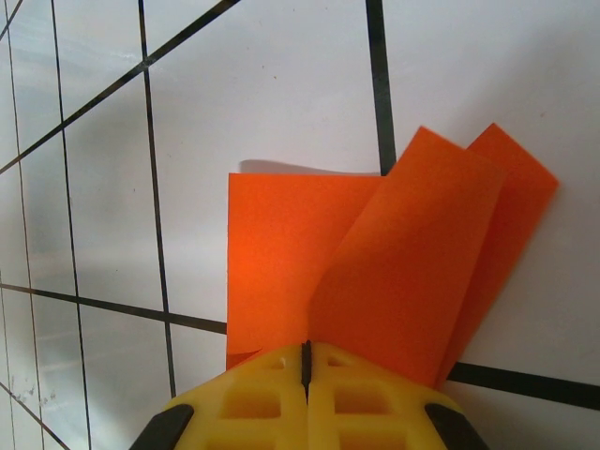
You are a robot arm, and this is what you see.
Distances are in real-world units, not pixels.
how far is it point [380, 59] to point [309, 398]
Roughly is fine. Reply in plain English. Estimated: 7 centimeters.
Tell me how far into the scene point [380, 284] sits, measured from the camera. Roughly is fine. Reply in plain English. Point [380, 284] sits about 8 centimeters away.
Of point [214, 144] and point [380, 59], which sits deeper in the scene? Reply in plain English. The more distant is point [214, 144].
